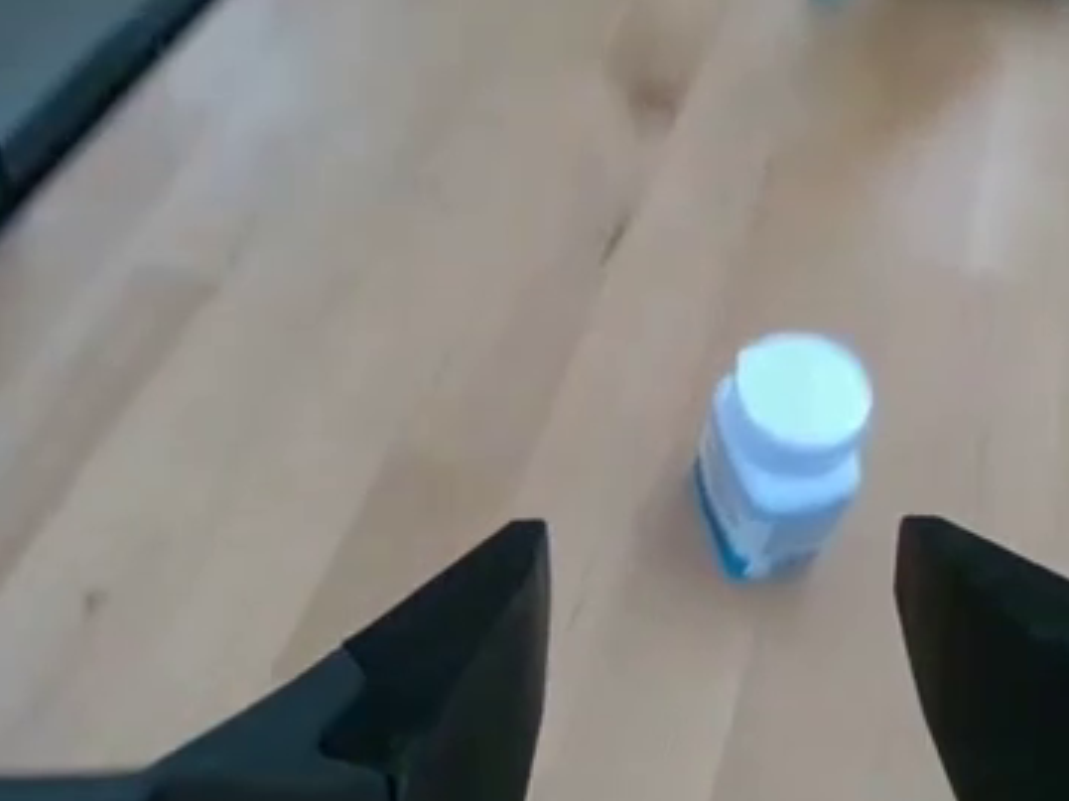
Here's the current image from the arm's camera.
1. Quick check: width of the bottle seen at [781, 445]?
5.0 cm
